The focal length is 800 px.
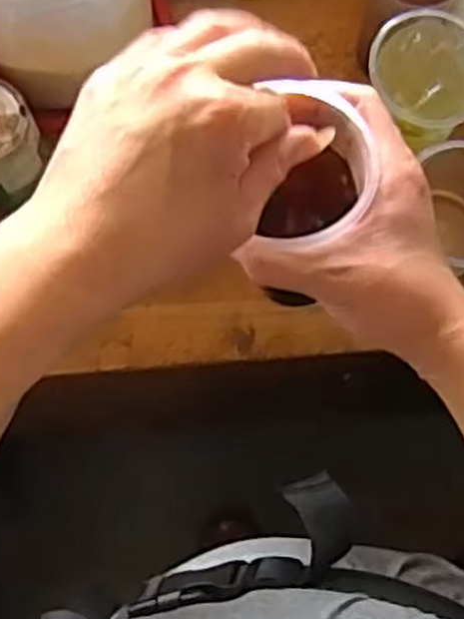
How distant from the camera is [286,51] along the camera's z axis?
0.357 m

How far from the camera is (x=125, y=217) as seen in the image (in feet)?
1.031

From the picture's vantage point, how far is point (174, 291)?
27.11 inches

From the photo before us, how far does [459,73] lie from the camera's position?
60.2 centimetres

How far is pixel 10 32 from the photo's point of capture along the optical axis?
0.594 meters

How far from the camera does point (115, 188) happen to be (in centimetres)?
31.5

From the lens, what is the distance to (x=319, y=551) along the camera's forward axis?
0.393 m

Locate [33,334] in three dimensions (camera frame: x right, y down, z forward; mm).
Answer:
(-76, 10, 316)

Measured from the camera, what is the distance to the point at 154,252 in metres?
0.319

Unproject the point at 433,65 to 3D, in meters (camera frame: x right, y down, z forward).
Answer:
(0.151, -0.182, 0.596)

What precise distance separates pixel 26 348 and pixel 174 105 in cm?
10.9

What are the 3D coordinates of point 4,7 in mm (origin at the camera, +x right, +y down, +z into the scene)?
(-156, -208, 576)

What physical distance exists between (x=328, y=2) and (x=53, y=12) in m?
0.297

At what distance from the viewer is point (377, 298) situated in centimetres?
37.8
